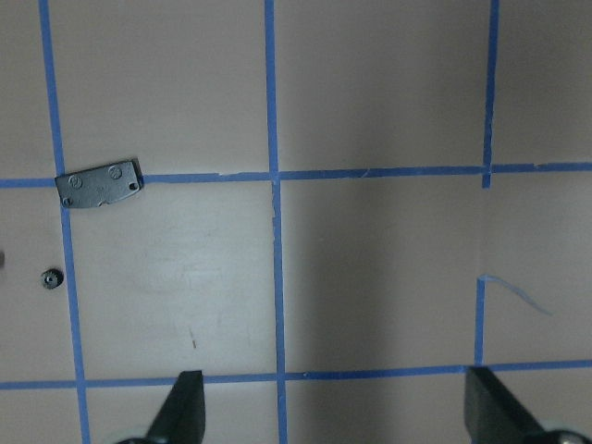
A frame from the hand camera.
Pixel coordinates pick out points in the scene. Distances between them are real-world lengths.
The straight-line distance between point (x=481, y=299) and point (x=23, y=176) is 547 mm.
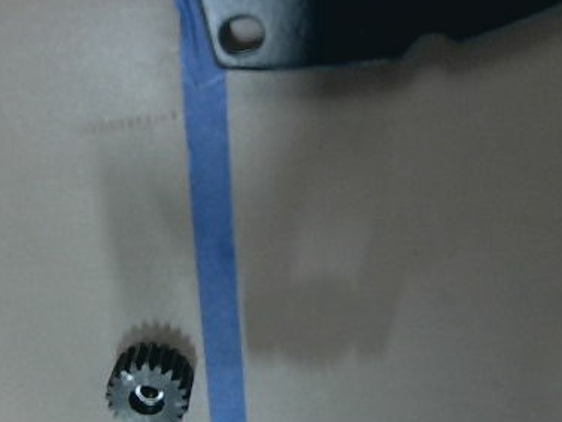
The straight-line distance between point (x=93, y=75) and point (x=342, y=358) is 95 mm.
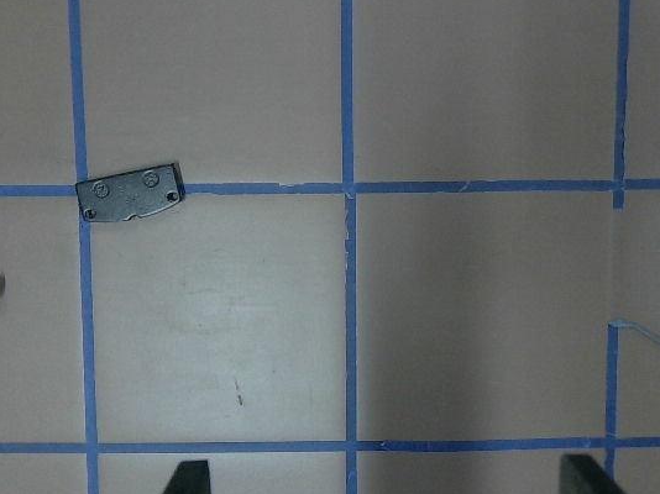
The straight-line distance between point (x=226, y=235) and point (x=576, y=169) is 320 mm.
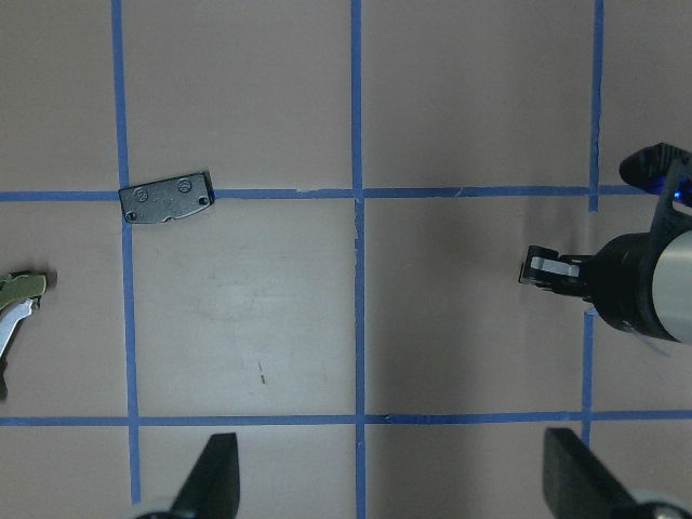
The straight-line distance between point (x=489, y=496) and point (x=189, y=429) is 330 mm.
